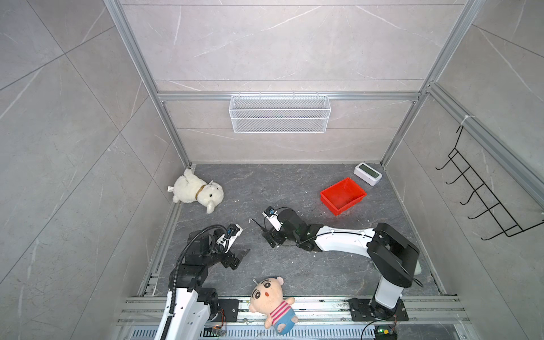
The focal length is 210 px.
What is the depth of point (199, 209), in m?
1.031
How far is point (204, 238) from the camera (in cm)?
60.2
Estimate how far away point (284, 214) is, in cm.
70.0
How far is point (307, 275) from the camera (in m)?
0.832
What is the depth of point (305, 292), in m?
0.796
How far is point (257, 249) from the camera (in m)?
0.902
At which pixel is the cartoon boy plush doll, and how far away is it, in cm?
(267, 297), 69.6 cm
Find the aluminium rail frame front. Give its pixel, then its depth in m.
(318, 318), 0.741 m
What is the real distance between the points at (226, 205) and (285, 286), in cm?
47.5
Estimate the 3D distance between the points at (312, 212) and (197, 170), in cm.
70.2
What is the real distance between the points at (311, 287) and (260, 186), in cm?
54.5
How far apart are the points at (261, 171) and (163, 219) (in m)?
0.566
